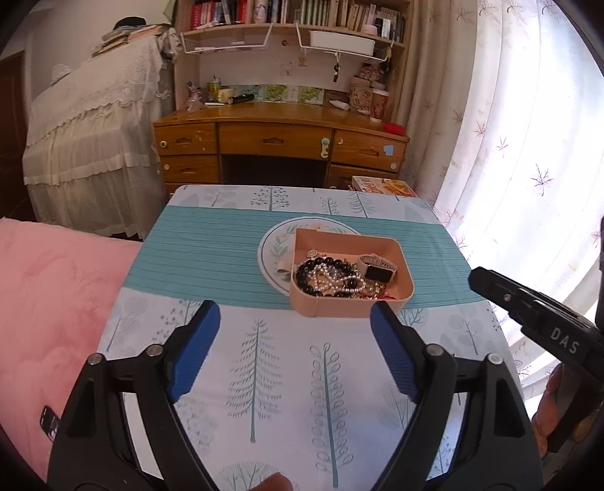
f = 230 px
Pixel (285, 385) from pixel (320, 98), distance, in m? Tell me briefly. Answer: 1.476 m
Pixel (357, 207) and pixel (285, 385): which is further from the camera? Tell me briefly. Answer: Farther: pixel (357, 207)
Next, the distance between pixel (422, 263) and pixel (404, 295). Measure in m. Tell me briefly. Answer: ~0.122 m
Let me check the distance from pixel (357, 207) to pixel (212, 46). Measure in m. Answer in a sentence. Answer: It comes to 1.315 m.
I want to know how far pixel (320, 98) is from the camera. Measure in m. Tell me briefly. Answer: Close to 1.265 m.
0.3 m: is pixel (422, 263) farther than that from the camera? Answer: yes
How much distance separates the camera from pixel (327, 319), in m? Tell me briefly. Answer: Estimated at 0.304 m.
Guess how far pixel (404, 295) is from the lens. Measure in m. Tell me briefly. Answer: 0.314 m or so.
